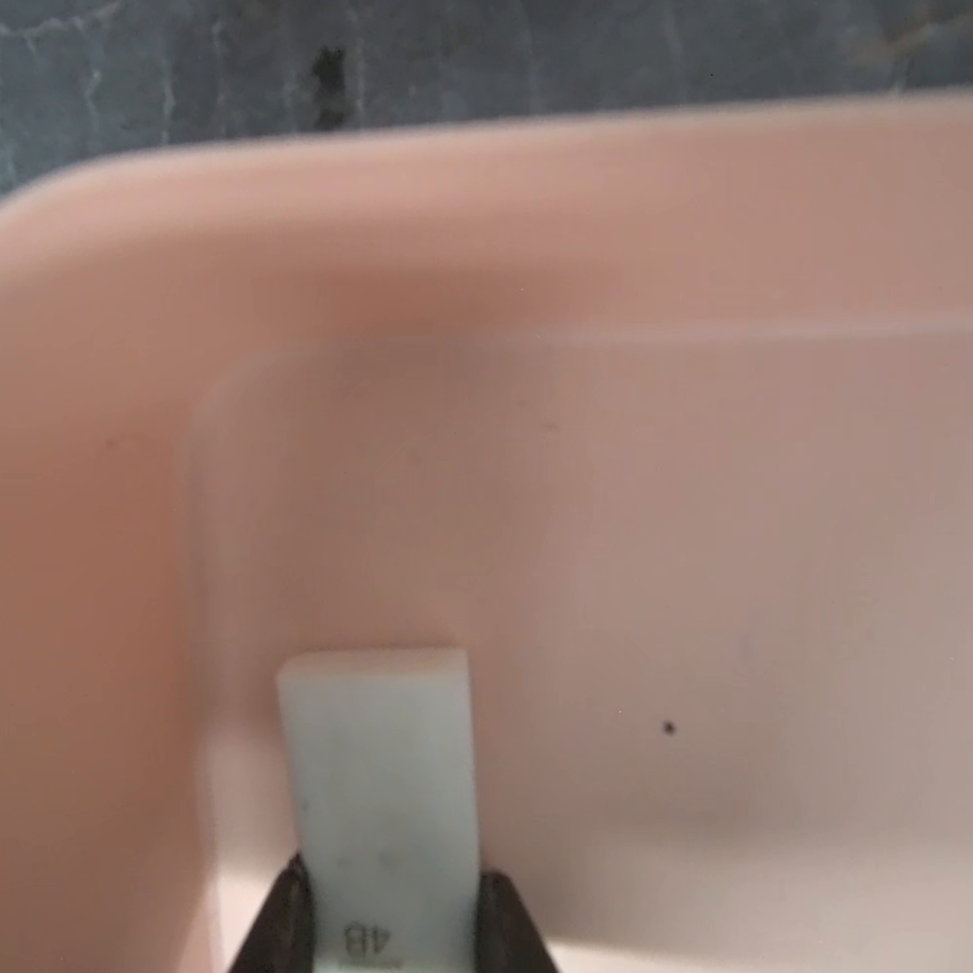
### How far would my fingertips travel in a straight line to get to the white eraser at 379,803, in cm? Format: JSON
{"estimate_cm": 2.2}

